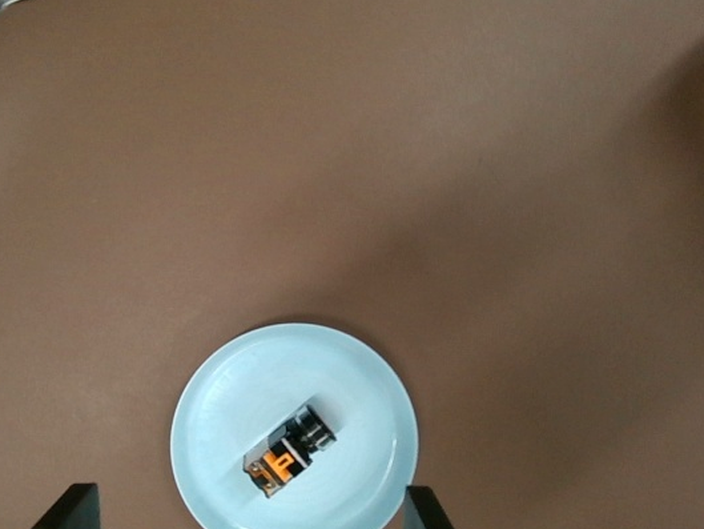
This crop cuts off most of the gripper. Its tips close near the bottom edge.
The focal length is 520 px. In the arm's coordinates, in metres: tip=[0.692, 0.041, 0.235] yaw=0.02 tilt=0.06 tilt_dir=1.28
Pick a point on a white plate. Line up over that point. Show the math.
White plate: at (268, 372)
Going straight down, the gripper lands at: (267, 390)
Gap right in the image ~ 0.000 m
Gap up in the image ~ 0.014 m
Image right, in the arm's axes = (cos(yaw), sin(yaw)) = (cos(0.02), sin(0.02)) = (1.000, 0.020)
Image up, in the arm's axes = (-sin(yaw), cos(yaw)) = (-0.020, 1.000)
Move = gap right * image right + gap up * image up = 0.000 * (1.000, 0.020) + 0.014 * (-0.020, 1.000) = (0.000, 0.014) m
Target = tip + move = (0.692, 0.041) + (0.000, 0.014) = (0.692, 0.055) m
Distance to move = sqrt(0.000**2 + 0.014**2) = 0.014 m
Lined up before moving (within 0.02 m)? 0.014 < 0.02, so yes
